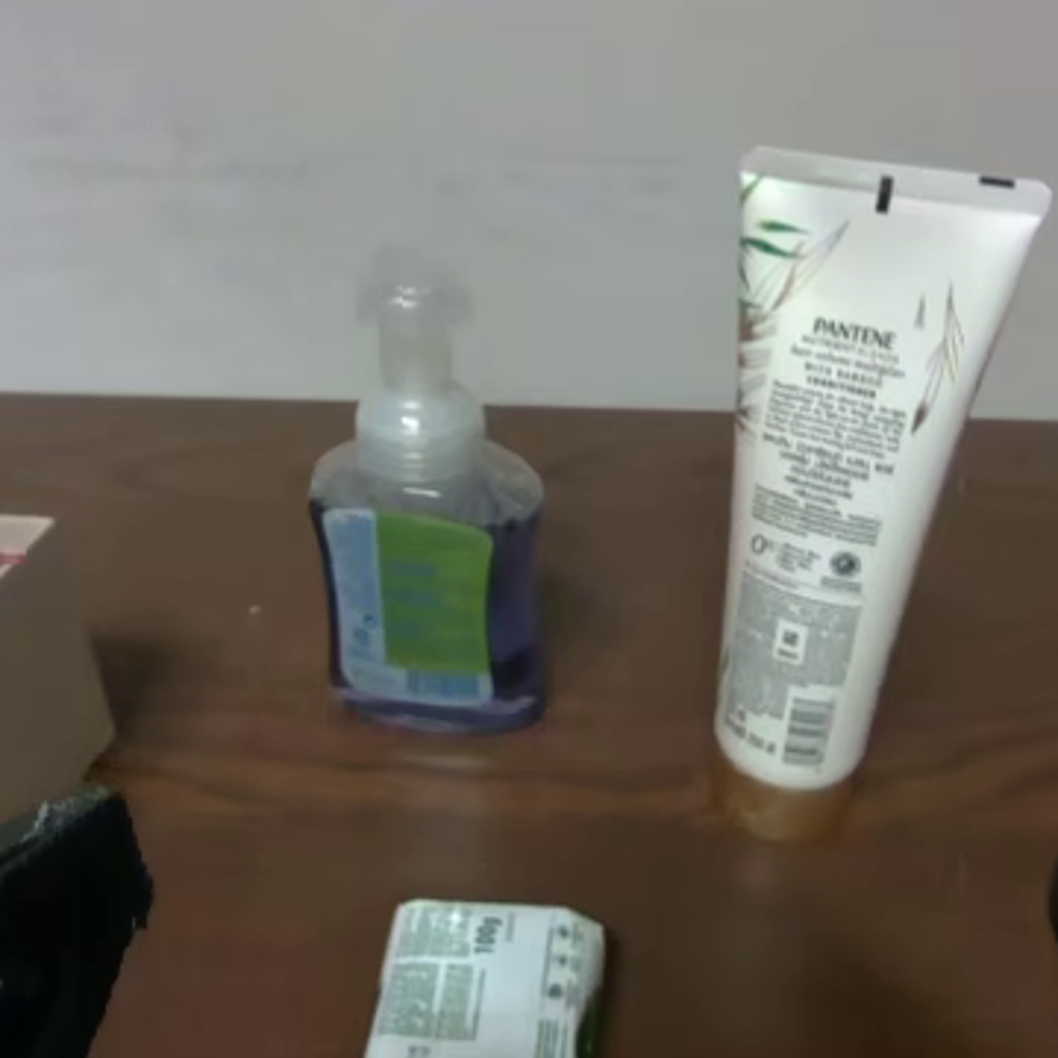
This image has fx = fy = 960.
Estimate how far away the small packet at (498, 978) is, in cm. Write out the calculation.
Physical span: about 5.7 cm
Endpoints: (380, 978), (603, 978)
Apparent span = 603 - 380 = 223 px
Depth = focal length * physical span / apparent span = 960 * 5.7 / 223 = 24.5 cm
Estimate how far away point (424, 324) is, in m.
0.30
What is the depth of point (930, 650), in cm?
40.9
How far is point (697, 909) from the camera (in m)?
0.29
